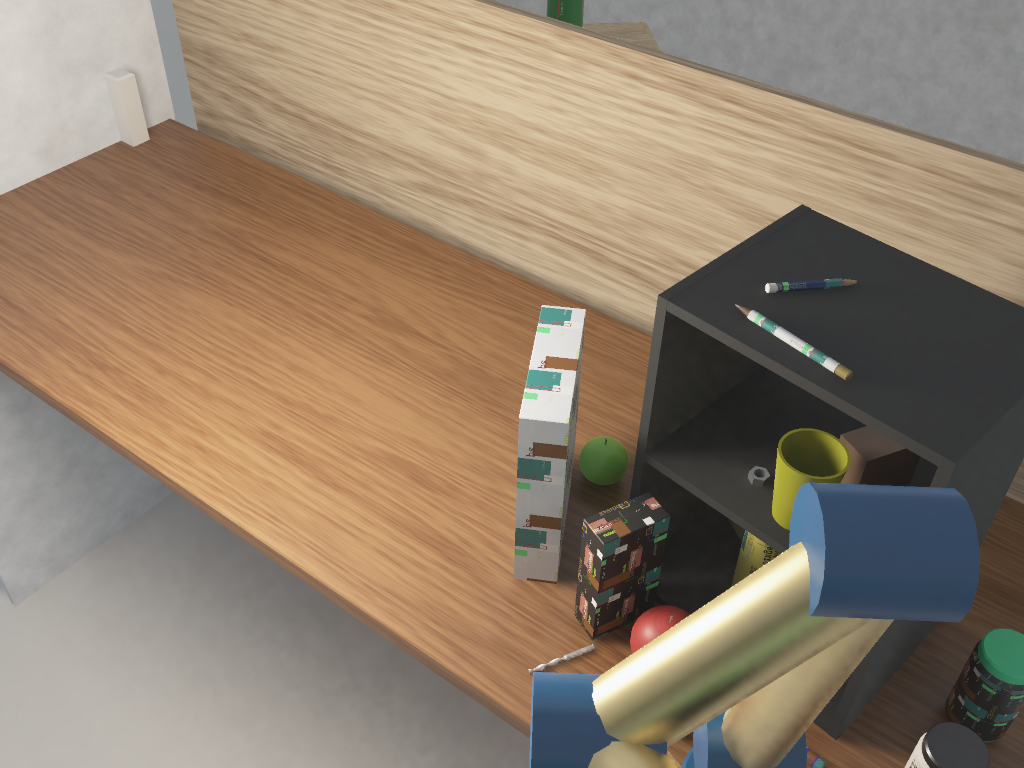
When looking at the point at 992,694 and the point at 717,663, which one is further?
the point at 992,694

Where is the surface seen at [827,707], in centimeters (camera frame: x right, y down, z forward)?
(34.7, 35.5, 113.7)

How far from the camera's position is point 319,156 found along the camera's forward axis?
2.044 m

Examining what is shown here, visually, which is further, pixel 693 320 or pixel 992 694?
pixel 992 694

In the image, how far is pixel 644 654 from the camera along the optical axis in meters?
0.706

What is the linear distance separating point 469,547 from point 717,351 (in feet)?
1.343

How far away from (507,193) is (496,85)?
0.191 metres

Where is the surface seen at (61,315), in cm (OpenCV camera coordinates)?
(-72.0, -10.9, 165.3)

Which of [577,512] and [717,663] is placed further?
[577,512]

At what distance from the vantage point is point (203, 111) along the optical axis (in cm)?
220.6

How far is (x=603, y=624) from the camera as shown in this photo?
1.200 meters

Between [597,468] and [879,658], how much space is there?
43.7 centimetres

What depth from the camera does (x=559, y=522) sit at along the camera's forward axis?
119.6cm

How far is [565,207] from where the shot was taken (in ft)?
5.625

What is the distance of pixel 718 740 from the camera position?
0.960m

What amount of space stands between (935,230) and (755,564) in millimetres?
512

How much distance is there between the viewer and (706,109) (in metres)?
1.453
